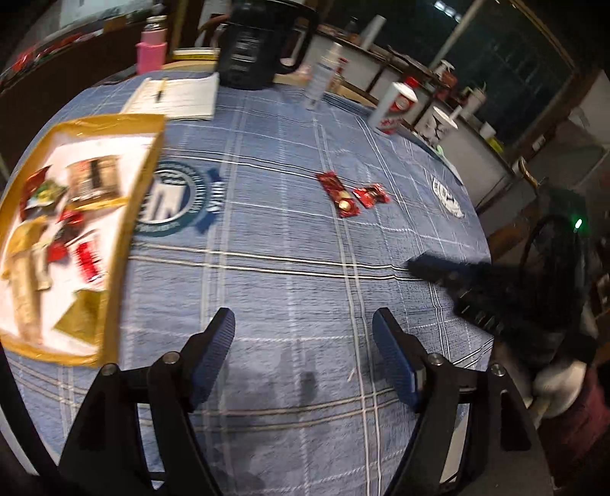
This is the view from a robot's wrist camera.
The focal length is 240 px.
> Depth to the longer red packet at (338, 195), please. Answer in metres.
0.327 m
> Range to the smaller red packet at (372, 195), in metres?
0.353 m
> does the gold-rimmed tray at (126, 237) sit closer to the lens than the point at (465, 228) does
Yes
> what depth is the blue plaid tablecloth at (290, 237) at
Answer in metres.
0.272 m
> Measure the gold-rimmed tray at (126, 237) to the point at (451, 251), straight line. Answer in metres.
0.515 m
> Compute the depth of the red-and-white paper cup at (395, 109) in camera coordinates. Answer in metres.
0.465 m
